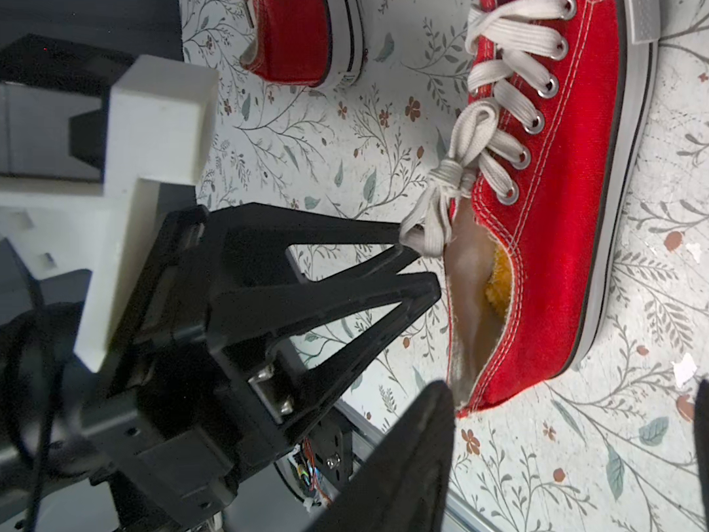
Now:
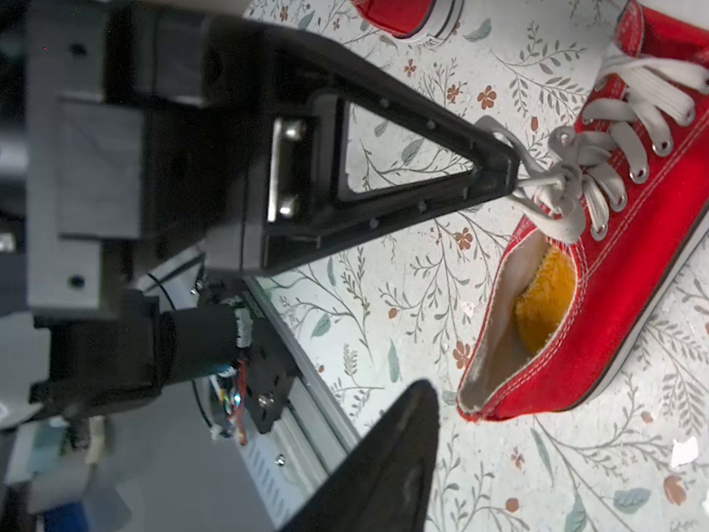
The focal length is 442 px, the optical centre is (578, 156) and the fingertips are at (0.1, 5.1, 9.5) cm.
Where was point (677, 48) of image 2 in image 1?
out of view
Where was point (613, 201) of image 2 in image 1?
[513, 161]
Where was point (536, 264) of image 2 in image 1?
[489, 247]
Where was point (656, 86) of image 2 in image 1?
[516, 32]
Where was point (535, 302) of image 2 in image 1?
[503, 284]
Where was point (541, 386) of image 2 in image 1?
[520, 360]
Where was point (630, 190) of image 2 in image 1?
[529, 143]
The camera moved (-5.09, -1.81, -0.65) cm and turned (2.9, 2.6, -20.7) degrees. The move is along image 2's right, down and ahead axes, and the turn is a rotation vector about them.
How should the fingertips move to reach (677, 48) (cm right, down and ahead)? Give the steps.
In image 1: out of view, so can't triangulate
Depth by eye ~ 20.1 cm
Right of the camera ~ 4.5 cm
Down from the camera ~ -4.6 cm
From the fingertips = (right, down, depth) - fingertips = (4.5, -4.6, 20.1) - (0.1, 5.1, 9.5) = (4.4, -9.7, 10.6) cm
Between the fingers? no
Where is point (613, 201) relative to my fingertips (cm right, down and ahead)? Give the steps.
In image 1: (513, 161)
Lens distortion: small
With the camera's turn undone = (513, 161) rotated by (-2.9, -2.6, 20.7) degrees = (491, 156)
Disparity in x = 491 - 613 = -122 px
Pixels from centre = 491 - 578 = -87 px
Depth = (focal length * move right - pixels from centre * move ahead) / disparity = (442 * (-5.09) - (-87) * (-0.65)) / (-122) = (-2249.78 - 56.55) / (-122) = -2306.33 / (-122) = 18.9 cm
Right of the camera = (x - centre x) * depth / focal length = (613 - 578) * 18.9 / 442 = 1.5 cm
Down from the camera = (y - centre y) * depth / focal length = (201 - 156) * 18.9 / 442 = 1.9 cm
From the fingertips = (right, down, depth) - fingertips = (1.5, 1.9, 18.9) - (0.1, 5.1, 9.5) = (1.4, -3.2, 9.4) cm
Between the fingers? no
